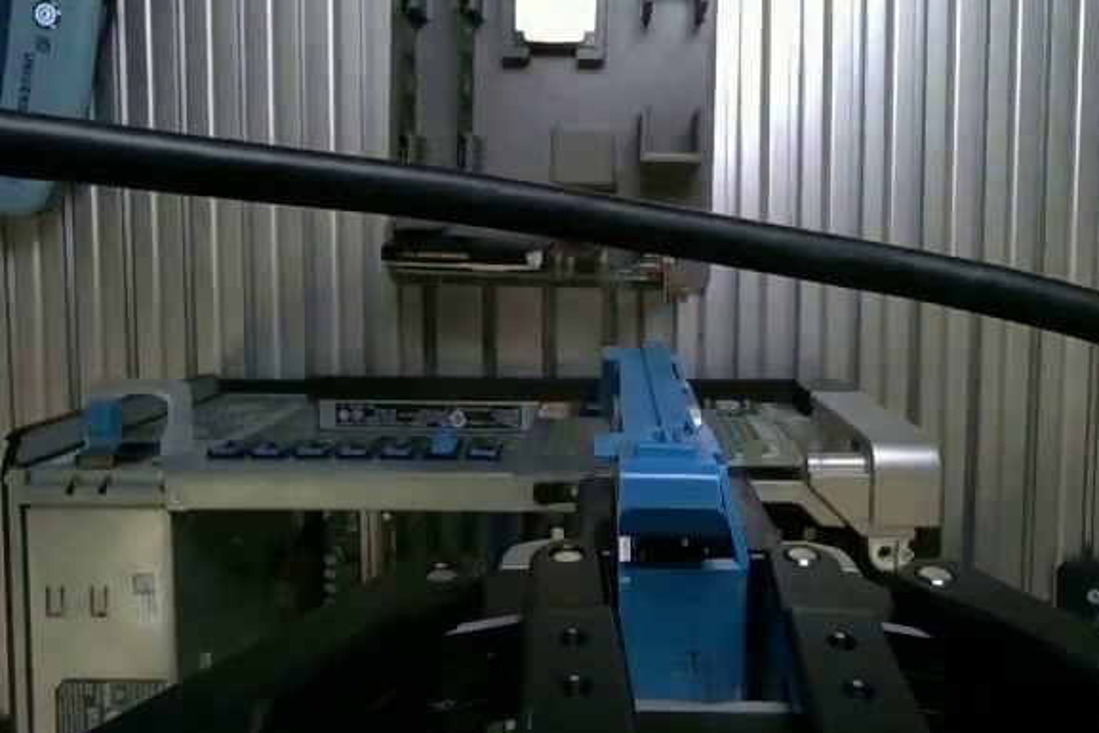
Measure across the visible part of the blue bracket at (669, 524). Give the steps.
Real size ≈ 1.9 cm
Edge pixels: (617, 532), (738, 515)
Size in the image = sqrt((738 - 617)^2 + (532 - 515)^2) = 122 px
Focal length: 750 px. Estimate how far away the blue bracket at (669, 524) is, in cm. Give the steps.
Depth = focal length * real size / size in the image = 750 * 1.9 / 122 = 11.7 cm
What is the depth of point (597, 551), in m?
0.11
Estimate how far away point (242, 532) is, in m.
0.40
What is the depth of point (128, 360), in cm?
49.3
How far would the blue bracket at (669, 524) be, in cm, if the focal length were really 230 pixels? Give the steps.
Depth = focal length * real size / size in the image = 230 * 1.9 / 122 = 3.6 cm
